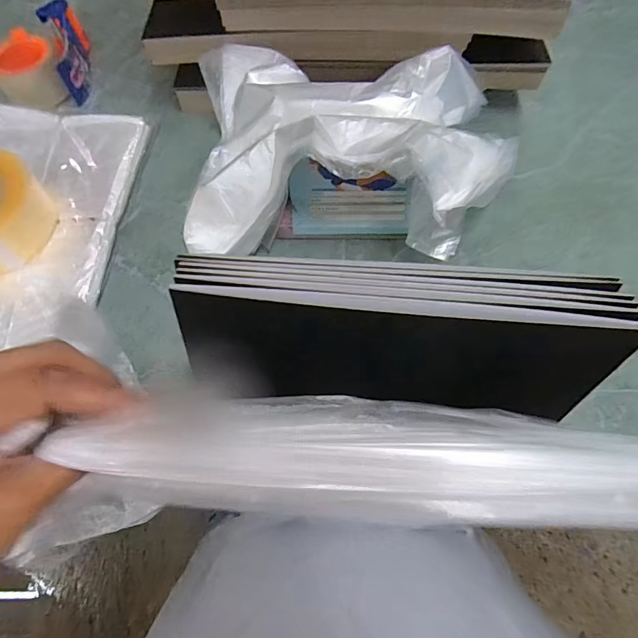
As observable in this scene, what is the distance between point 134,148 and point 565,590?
137.4 cm

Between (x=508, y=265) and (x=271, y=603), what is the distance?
391 mm

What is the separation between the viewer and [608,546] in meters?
1.072

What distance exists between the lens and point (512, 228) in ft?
1.550

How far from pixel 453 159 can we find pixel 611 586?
124.0 cm

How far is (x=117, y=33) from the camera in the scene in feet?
2.121

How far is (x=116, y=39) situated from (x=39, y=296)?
47.9 cm

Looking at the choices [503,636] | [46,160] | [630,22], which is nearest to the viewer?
[503,636]

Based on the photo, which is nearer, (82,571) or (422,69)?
(422,69)

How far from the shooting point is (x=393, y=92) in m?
0.391

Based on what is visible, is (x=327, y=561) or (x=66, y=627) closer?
(x=327, y=561)

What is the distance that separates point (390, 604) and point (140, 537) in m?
1.016

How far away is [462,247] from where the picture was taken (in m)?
0.456

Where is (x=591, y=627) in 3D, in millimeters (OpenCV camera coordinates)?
(682, 772, 1013)

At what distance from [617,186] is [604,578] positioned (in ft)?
3.496

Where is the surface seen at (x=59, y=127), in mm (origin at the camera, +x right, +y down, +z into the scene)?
(-326, -241, 510)

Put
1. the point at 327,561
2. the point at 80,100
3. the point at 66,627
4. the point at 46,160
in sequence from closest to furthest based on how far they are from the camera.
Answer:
the point at 327,561 → the point at 46,160 → the point at 80,100 → the point at 66,627

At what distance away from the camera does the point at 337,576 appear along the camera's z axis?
356 millimetres

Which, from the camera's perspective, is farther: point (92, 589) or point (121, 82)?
point (92, 589)

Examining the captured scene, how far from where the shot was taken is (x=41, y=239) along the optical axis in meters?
0.441

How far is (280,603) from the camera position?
301 mm

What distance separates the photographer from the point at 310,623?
0.285 metres

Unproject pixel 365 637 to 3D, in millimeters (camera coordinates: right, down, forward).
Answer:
(31, 217, 276)
